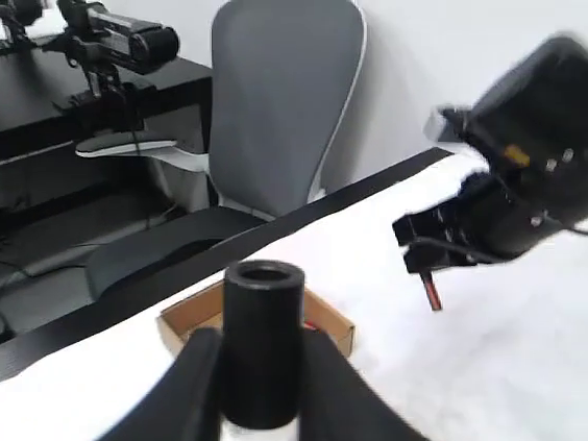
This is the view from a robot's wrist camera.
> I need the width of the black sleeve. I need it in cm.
1.7
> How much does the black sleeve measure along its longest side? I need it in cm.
3.7
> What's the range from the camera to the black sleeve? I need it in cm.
10.6
